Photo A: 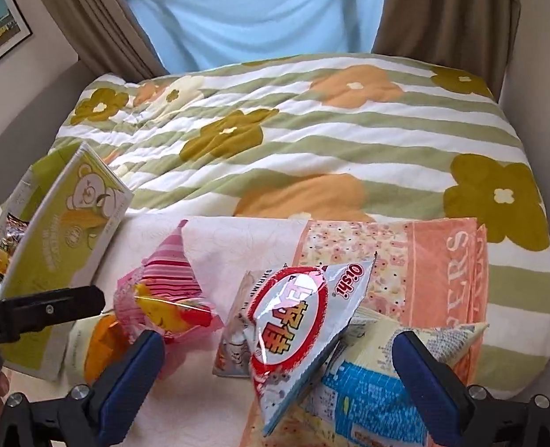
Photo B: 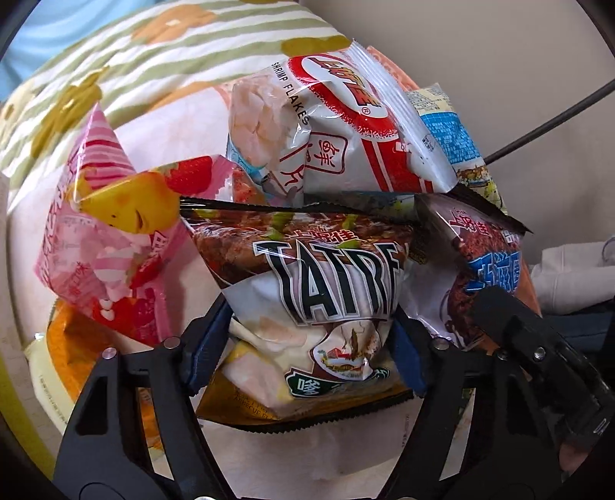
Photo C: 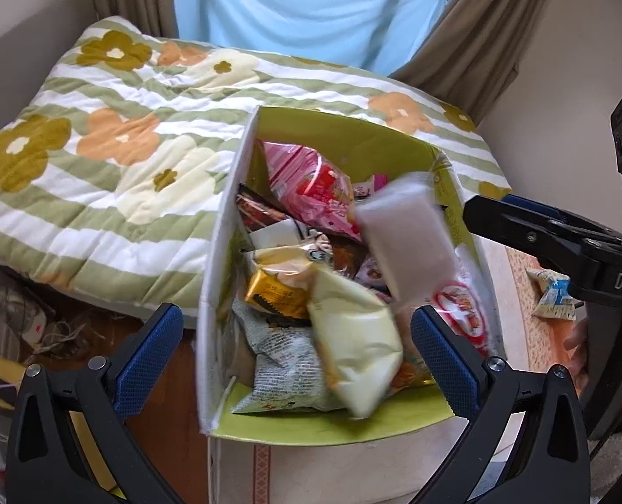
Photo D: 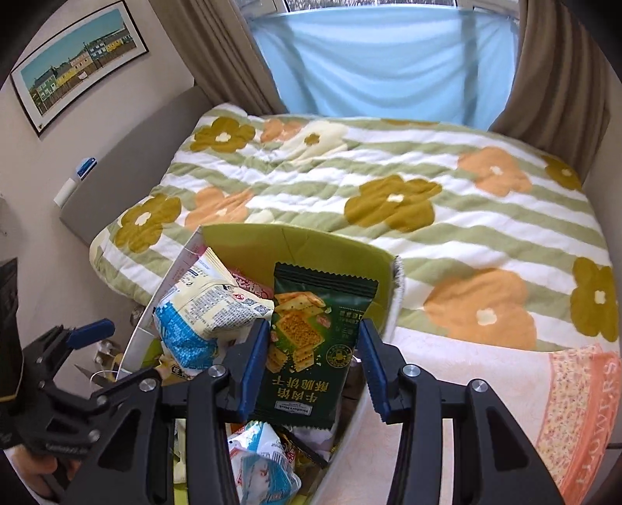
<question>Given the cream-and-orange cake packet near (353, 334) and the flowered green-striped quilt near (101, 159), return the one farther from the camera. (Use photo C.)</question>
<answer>The flowered green-striped quilt.</answer>
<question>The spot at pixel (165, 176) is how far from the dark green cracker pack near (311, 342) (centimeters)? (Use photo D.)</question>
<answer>109.3 centimeters.</answer>
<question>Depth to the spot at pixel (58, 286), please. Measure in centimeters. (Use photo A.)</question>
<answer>24.7 centimeters.</answer>
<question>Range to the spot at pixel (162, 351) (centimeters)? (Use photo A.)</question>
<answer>10.0 centimeters.</answer>
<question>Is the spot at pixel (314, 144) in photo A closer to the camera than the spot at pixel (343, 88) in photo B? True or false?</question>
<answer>False.</answer>
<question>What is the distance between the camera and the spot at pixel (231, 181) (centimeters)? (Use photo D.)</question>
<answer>85.0 centimeters.</answer>
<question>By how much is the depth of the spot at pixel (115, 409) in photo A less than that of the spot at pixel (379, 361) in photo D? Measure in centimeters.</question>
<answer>2.7 centimeters.</answer>
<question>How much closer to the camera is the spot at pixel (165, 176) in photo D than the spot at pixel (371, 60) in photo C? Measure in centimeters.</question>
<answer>30.3 centimeters.</answer>
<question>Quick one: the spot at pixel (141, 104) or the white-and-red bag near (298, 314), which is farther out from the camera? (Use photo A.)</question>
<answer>The spot at pixel (141, 104).</answer>
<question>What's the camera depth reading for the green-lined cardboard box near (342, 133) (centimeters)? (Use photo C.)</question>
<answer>30.1 centimeters.</answer>
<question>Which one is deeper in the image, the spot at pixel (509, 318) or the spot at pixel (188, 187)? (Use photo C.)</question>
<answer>The spot at pixel (188, 187).</answer>
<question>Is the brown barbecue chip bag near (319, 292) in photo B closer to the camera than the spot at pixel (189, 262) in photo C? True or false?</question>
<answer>True.</answer>
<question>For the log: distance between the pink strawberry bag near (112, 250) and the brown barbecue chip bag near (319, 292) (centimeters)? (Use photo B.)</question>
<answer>8.1 centimeters.</answer>
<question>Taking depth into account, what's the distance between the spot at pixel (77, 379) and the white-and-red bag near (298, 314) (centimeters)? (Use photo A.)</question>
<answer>23.0 centimeters.</answer>
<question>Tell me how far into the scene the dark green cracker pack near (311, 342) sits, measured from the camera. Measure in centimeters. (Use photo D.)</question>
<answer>11.2 centimeters.</answer>
